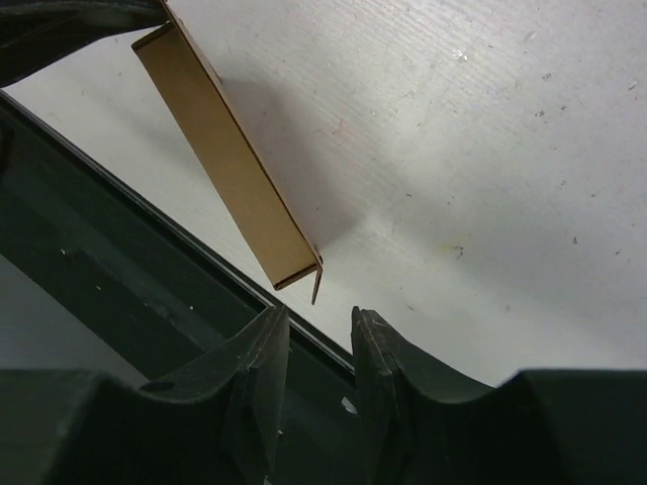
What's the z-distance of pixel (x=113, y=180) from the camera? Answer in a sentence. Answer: That's 0.313 metres.
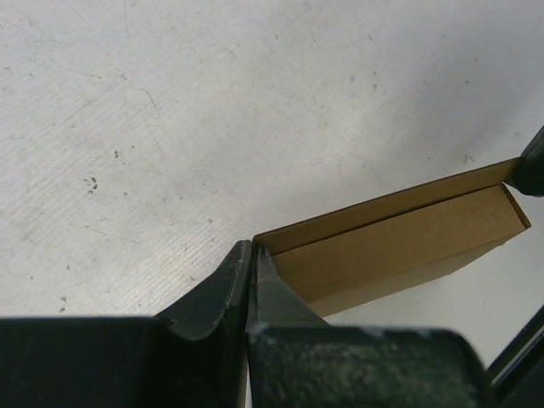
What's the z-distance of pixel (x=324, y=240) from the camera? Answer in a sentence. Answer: That's 0.157 metres.
